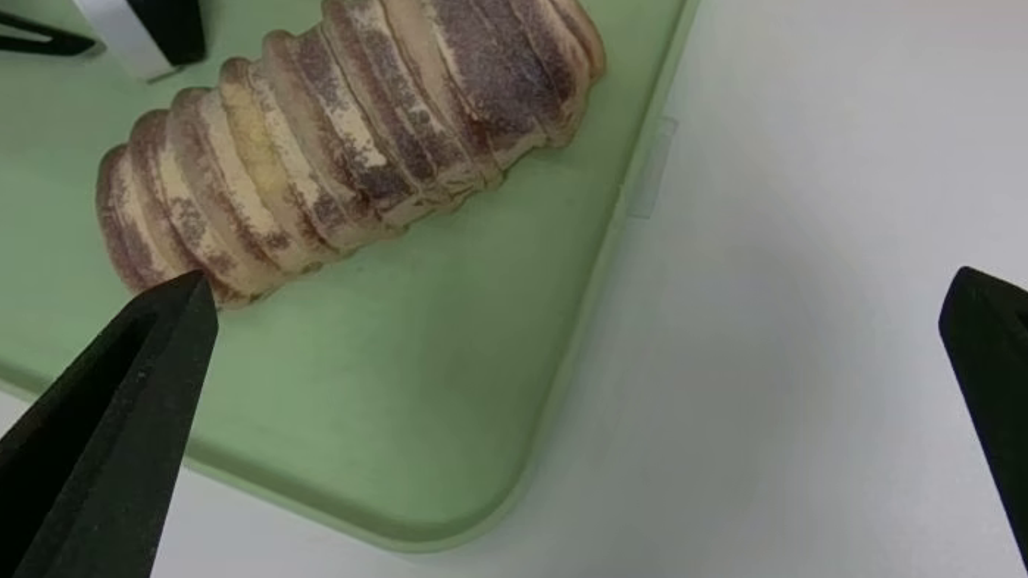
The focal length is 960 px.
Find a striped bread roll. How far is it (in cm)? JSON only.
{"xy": [350, 131], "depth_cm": 25.3}
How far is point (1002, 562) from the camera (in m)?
0.23
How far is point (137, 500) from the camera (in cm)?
9.5
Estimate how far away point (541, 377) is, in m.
0.27
